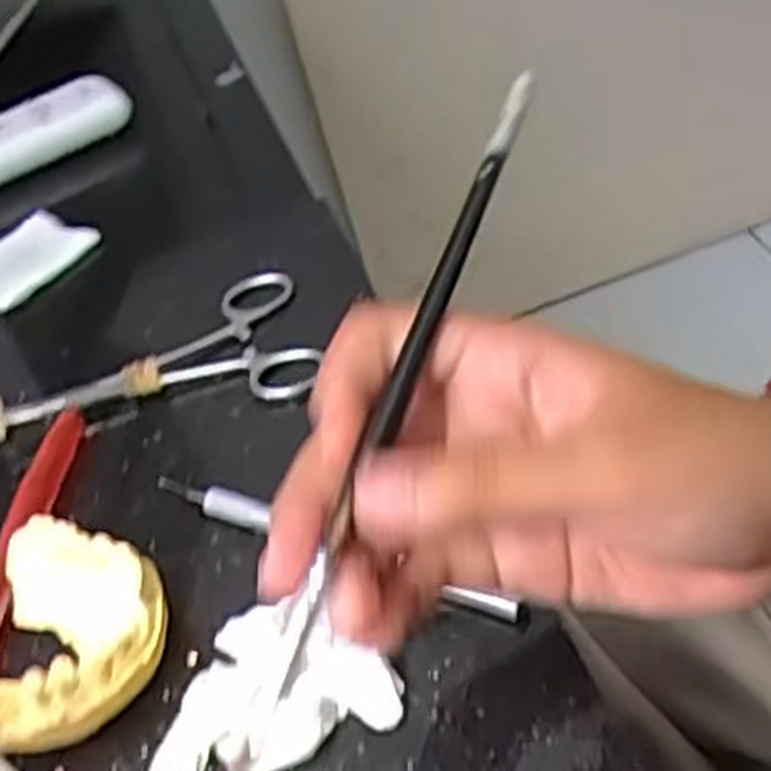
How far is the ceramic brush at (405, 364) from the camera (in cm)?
24.3
